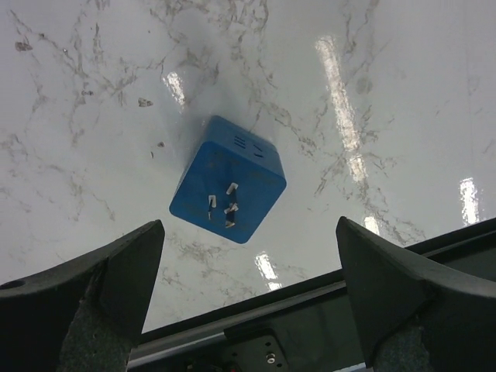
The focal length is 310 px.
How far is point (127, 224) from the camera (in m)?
0.27
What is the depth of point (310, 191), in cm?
26.7
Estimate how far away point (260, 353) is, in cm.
34.1
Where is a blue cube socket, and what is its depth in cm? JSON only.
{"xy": [233, 181], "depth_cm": 19.2}
